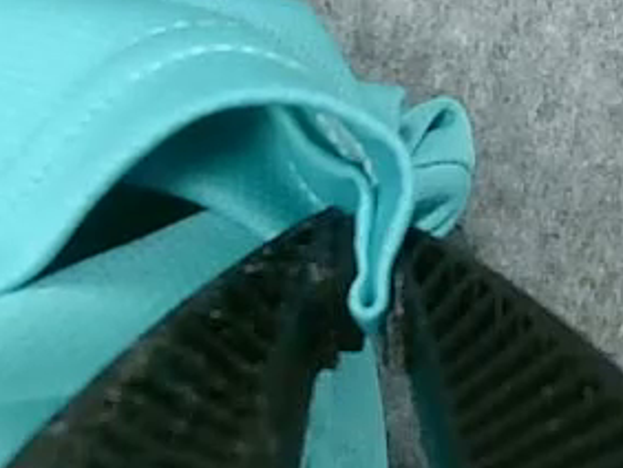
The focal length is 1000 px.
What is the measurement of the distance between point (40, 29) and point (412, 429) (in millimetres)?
82

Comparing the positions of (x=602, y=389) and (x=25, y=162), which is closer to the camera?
(x=602, y=389)

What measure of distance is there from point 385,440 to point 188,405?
6.1 cm

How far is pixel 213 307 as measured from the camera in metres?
0.12

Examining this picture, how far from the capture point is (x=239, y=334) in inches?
4.49

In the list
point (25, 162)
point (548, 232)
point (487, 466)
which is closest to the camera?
point (487, 466)

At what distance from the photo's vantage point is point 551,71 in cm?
18.5

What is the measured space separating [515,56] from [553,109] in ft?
0.04

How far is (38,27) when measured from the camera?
14.1 cm

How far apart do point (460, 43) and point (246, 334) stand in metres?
0.09

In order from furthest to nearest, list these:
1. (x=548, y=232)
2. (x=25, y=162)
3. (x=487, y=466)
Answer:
(x=548, y=232)
(x=25, y=162)
(x=487, y=466)

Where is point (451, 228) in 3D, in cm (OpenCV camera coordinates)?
(2.5, -0.1, 17.7)

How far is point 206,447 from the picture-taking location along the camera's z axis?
0.10 metres

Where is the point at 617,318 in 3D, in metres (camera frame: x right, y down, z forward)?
(0.056, 0.016, 0.183)

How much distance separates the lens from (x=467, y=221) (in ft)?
0.58

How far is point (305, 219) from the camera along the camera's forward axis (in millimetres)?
140

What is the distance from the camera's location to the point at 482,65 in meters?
0.18

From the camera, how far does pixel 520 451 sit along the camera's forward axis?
9.6 cm

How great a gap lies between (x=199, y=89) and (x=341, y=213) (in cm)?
2.8

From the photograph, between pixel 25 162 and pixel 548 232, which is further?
pixel 548 232

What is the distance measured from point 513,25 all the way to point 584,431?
107mm

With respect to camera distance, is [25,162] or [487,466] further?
[25,162]

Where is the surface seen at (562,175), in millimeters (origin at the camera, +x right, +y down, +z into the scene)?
(47, -11, 184)
